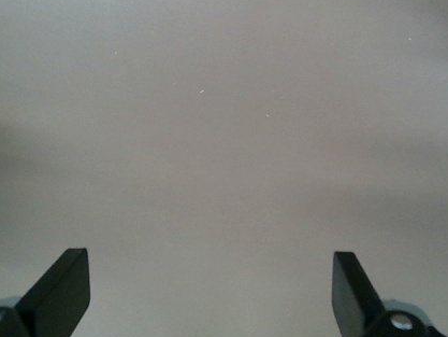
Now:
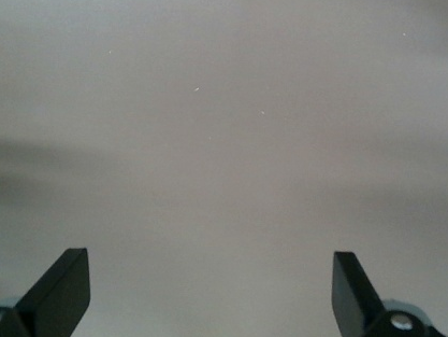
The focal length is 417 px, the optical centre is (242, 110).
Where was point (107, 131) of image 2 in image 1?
[112, 132]
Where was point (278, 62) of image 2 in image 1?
[284, 65]
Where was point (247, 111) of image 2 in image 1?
[252, 113]
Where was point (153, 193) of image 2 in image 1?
[156, 193]
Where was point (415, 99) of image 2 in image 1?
[419, 104]
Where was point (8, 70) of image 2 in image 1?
[13, 69]
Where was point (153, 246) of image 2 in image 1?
[155, 246]
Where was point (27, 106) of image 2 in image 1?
[32, 105]
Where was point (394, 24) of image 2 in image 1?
[400, 28]
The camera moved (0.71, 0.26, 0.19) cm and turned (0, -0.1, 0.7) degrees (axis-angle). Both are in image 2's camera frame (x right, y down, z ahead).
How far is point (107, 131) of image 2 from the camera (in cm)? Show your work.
Same point in image 1: (112, 132)
Lens distortion: small
With the camera's turn undone = (112, 132) rotated by (0, 0.1, -0.7) degrees = (113, 134)
Shift in x = 113 - 107 = 6 px, too small to triangulate
Estimated depth ≈ 59.5 cm
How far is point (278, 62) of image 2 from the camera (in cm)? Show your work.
Same point in image 1: (284, 65)
Lens distortion: small
With the camera's turn undone = (284, 65) rotated by (0, 0.1, -0.7) degrees = (284, 64)
Shift in x = 284 - 278 = 6 px, too small to triangulate
Estimated depth ≈ 55.6 cm
